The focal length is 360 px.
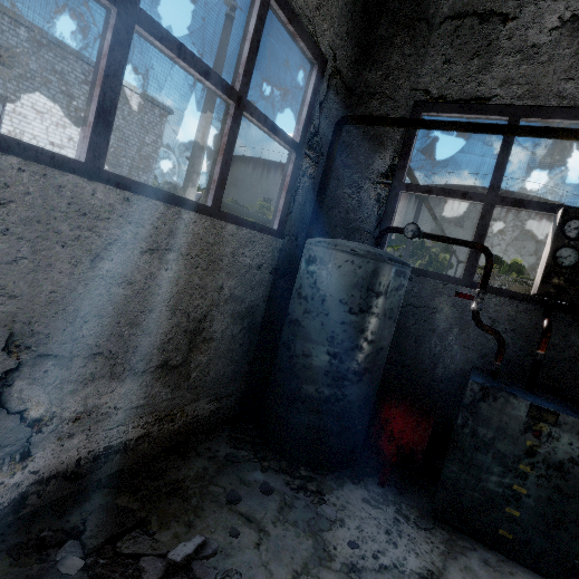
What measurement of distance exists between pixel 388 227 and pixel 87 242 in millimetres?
3624

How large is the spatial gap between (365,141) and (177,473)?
201 inches

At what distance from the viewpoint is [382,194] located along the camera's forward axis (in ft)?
17.5

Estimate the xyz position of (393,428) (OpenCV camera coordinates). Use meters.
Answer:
(1.26, 1.67, 4.28)

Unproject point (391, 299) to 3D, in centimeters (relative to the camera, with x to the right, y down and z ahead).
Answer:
(123, 11, 422)

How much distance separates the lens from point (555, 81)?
4.28 meters

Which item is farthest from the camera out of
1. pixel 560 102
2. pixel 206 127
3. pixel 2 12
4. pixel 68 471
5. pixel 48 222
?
pixel 2 12

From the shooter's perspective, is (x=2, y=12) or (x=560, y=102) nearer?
(x=560, y=102)

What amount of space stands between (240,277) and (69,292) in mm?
1985

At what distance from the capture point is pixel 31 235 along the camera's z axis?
7.90 feet

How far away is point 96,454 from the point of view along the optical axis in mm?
3347

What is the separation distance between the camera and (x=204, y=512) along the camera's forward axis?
10.9ft

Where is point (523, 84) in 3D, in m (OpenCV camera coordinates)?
(3.09, -2.70, 4.45)

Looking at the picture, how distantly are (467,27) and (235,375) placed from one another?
584 centimetres

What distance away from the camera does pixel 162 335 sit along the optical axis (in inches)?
142

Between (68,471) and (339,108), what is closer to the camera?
(68,471)

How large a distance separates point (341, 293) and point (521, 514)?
113 inches

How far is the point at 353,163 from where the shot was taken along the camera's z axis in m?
5.57

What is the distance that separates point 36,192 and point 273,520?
10.9ft

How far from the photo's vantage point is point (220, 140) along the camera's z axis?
369cm

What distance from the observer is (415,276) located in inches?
199

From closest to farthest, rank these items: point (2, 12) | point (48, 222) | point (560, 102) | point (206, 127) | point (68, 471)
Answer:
point (48, 222) → point (68, 471) → point (560, 102) → point (206, 127) → point (2, 12)

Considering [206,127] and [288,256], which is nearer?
[288,256]
